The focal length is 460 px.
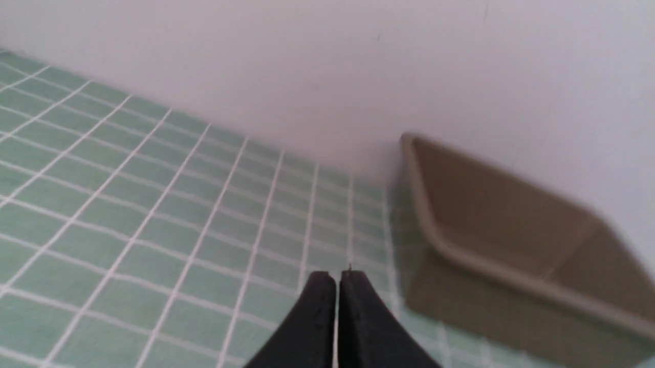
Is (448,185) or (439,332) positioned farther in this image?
(448,185)

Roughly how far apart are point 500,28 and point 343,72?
0.578 ft

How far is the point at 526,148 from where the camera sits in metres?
0.573

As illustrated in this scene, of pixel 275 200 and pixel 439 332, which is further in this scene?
pixel 275 200

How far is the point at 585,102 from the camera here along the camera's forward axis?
1.777 ft

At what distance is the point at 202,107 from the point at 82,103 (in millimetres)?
131

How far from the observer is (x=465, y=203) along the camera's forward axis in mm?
534

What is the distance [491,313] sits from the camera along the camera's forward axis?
0.359 metres

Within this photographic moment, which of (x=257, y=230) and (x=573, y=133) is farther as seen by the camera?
(x=573, y=133)

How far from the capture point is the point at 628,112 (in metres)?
0.544

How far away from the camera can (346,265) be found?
15.11 inches

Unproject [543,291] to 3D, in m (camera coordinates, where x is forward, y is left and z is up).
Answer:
(0.350, -0.161, -0.076)

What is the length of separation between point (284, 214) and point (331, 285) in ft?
1.023

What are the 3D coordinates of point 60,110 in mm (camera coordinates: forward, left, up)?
(454, 263, 78)

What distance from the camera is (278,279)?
0.351 m

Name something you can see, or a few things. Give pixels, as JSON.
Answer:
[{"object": "box", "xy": [491, 265]}]

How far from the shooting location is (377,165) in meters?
0.583

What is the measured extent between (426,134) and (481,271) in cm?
25.8
